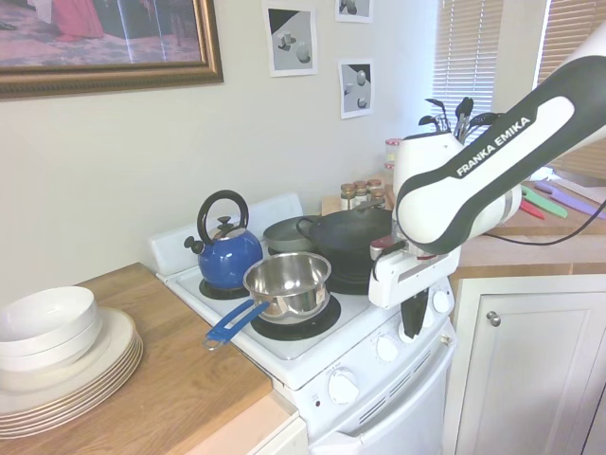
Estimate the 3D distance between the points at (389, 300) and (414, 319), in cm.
10.2
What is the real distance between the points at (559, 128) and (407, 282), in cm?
31.4
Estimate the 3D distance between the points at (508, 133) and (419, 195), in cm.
11.0
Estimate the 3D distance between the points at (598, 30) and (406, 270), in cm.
35.9
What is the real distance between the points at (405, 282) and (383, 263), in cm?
5.7
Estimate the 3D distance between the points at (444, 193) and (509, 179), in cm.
6.5
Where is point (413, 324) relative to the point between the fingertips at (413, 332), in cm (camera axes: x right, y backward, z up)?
-0.7, 2.5, 2.0
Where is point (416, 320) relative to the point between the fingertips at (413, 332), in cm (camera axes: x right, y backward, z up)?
-0.2, 2.4, 2.6
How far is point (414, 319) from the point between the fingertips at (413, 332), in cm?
4.1
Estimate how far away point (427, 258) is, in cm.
57.9
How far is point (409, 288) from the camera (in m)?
0.587
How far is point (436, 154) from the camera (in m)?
0.512
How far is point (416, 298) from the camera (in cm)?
61.9
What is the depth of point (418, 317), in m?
0.638
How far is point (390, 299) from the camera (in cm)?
56.3
